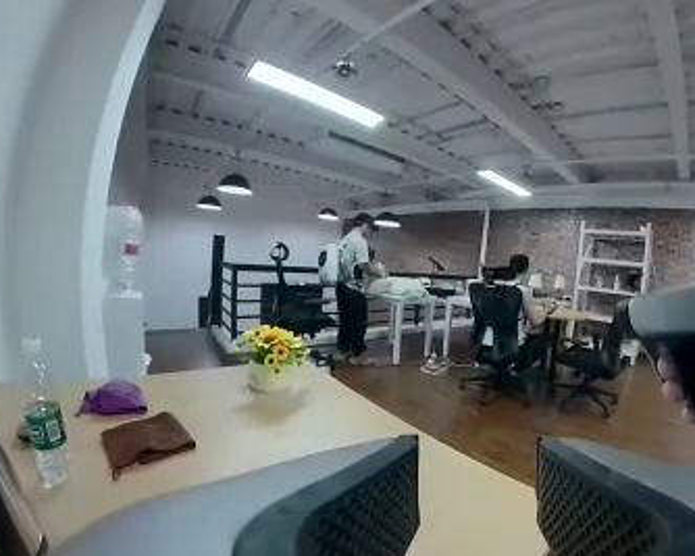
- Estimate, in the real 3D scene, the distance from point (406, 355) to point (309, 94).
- About 299.2 centimeters.
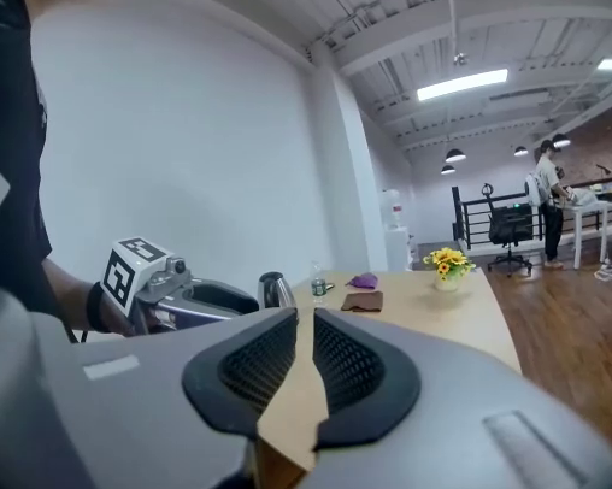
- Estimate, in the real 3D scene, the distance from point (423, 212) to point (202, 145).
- About 582.8 centimeters.
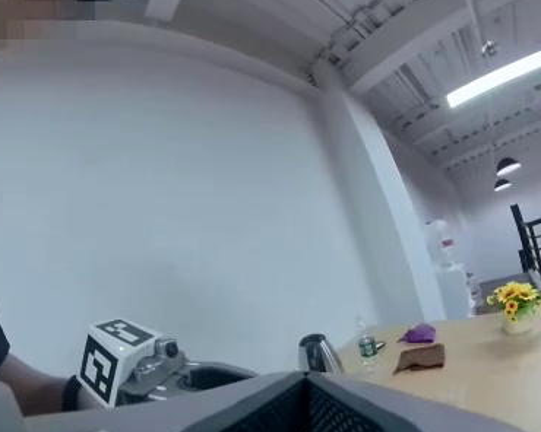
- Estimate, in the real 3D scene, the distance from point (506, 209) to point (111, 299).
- About 670.4 centimeters.
